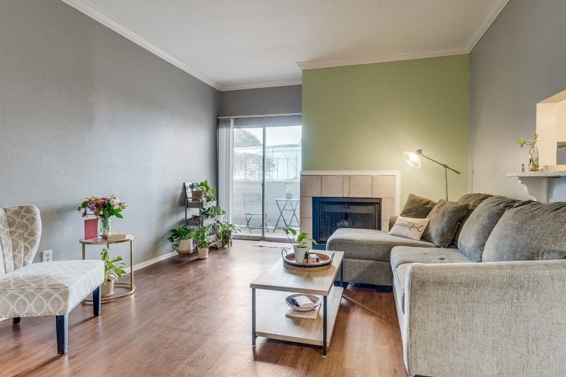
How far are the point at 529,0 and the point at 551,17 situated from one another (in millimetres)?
429

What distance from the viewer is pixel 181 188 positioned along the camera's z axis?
4595mm

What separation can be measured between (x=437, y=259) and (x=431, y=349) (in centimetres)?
96

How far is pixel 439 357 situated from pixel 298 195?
12.8 feet

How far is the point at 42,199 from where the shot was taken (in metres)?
2.68

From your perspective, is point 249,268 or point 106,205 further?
point 249,268

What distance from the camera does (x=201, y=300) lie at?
281 cm

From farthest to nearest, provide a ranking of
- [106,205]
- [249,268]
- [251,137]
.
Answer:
1. [251,137]
2. [249,268]
3. [106,205]

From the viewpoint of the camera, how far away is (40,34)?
2608mm

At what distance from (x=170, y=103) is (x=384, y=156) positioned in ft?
9.93

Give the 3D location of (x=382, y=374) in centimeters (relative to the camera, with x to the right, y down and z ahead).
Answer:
(55, 103, 173)

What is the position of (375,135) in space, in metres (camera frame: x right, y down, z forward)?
(1.29, -0.74, 4.23)

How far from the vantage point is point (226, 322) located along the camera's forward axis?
93.1 inches

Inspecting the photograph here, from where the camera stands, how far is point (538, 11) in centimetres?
215

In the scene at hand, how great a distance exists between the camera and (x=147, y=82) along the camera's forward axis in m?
3.83

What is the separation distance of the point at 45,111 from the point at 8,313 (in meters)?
1.66

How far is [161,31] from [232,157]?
2.38 meters

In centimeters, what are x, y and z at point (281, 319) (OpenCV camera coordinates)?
(0, 92, 220)

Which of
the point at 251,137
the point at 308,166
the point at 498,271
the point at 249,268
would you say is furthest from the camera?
the point at 251,137

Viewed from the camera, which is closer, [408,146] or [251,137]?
[408,146]

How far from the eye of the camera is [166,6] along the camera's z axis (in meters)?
2.98

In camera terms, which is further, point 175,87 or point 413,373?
point 175,87

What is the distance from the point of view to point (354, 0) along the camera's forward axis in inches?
111
